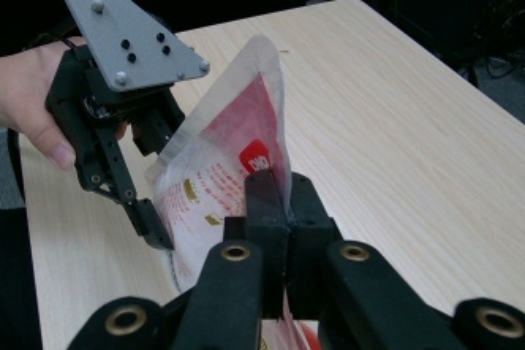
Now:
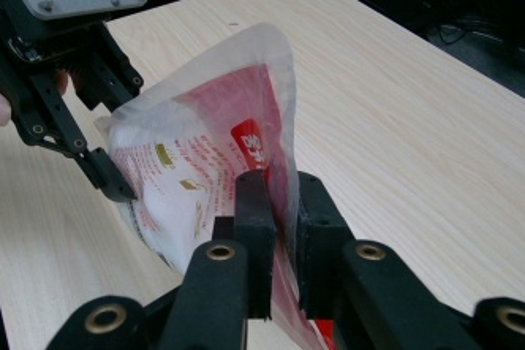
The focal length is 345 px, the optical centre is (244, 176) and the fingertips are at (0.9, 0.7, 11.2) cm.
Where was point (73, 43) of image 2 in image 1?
[138, 103]
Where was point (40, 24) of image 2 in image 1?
[114, 94]
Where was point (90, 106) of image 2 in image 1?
[144, 153]
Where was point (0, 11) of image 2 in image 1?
[81, 74]
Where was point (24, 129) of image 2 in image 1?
[84, 177]
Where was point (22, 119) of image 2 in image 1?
[84, 169]
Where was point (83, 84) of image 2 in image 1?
[140, 134]
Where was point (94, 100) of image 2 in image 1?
[148, 149]
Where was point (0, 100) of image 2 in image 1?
[68, 149]
